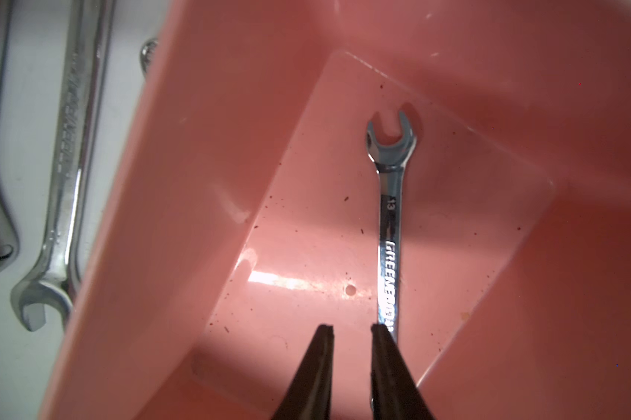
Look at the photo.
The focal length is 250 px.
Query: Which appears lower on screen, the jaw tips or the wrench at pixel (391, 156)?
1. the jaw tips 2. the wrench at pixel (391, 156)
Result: 1
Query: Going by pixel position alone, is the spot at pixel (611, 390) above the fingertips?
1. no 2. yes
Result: 1
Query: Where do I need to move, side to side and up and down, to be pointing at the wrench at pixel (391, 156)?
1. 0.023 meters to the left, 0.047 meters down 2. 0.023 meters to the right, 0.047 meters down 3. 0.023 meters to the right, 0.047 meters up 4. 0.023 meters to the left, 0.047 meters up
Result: 3
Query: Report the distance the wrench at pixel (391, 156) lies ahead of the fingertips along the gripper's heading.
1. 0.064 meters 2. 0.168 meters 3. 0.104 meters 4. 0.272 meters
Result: 1
